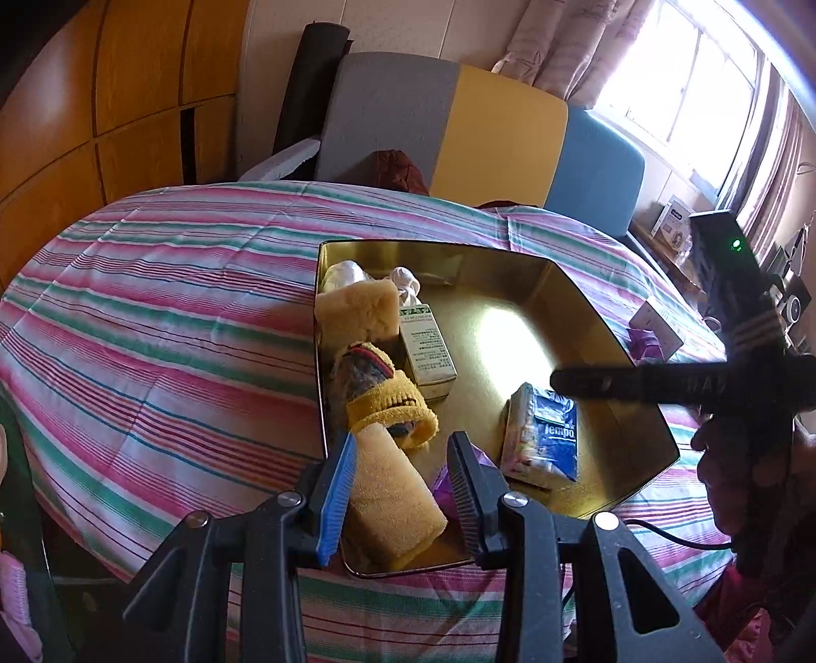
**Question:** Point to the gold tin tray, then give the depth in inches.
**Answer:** (556, 286), 13.3 inches

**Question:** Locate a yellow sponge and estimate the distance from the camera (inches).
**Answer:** (357, 316), 8.1 inches

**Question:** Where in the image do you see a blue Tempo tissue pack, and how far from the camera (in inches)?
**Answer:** (543, 441), 7.3 inches

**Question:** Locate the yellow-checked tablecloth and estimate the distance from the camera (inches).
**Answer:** I don't see a yellow-checked tablecloth.

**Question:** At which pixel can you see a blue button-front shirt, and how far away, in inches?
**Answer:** I can't find the blue button-front shirt in this picture.

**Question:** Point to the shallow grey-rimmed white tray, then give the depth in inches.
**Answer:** I can't tell, because I don't see any shallow grey-rimmed white tray.

